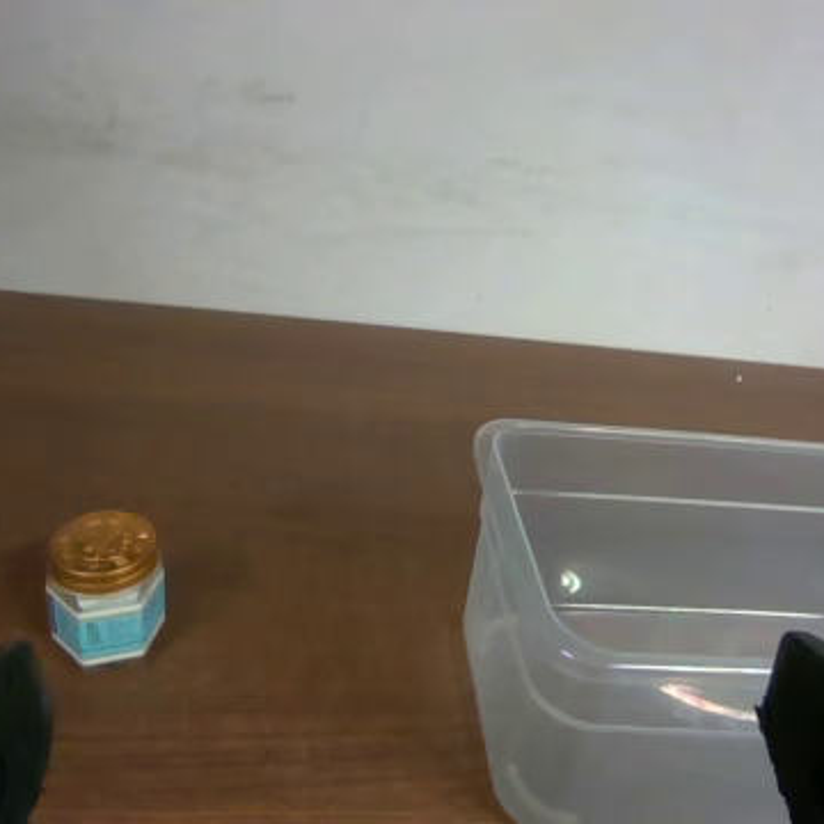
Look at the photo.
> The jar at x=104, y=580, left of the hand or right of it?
left
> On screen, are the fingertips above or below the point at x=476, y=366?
below
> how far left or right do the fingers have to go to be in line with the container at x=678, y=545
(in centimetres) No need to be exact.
right: 13 centimetres
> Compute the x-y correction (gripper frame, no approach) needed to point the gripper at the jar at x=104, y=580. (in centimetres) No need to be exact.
left: 11 centimetres, down: 10 centimetres
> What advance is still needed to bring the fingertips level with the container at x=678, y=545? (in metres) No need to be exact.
about 0.22 metres
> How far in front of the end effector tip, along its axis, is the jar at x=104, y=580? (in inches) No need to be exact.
about 6 inches
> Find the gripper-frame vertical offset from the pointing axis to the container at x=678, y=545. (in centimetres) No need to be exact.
down: 14 centimetres
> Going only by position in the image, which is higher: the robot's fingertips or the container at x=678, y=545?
the container at x=678, y=545
